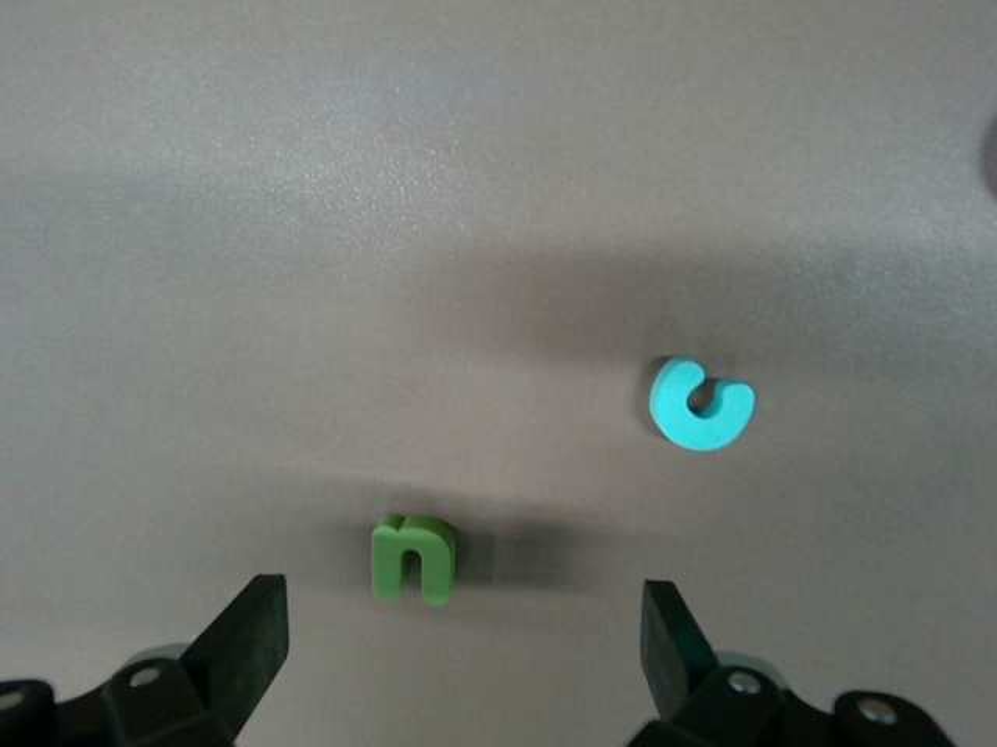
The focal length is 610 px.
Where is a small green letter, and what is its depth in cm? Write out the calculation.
Position in the image: (399, 536)
Edge pixels: (373, 557), (455, 562)
Size in pixels = sqrt((455 - 373)^2 + (562 - 557)^2) = 82 px
True size ≈ 2.4 cm
Distance from the camera = focal length * true size / size in pixels = 610 * 2.4 / 82 = 17.9 cm
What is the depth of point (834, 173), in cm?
14.9
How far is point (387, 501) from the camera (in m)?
0.178
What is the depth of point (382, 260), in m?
0.162
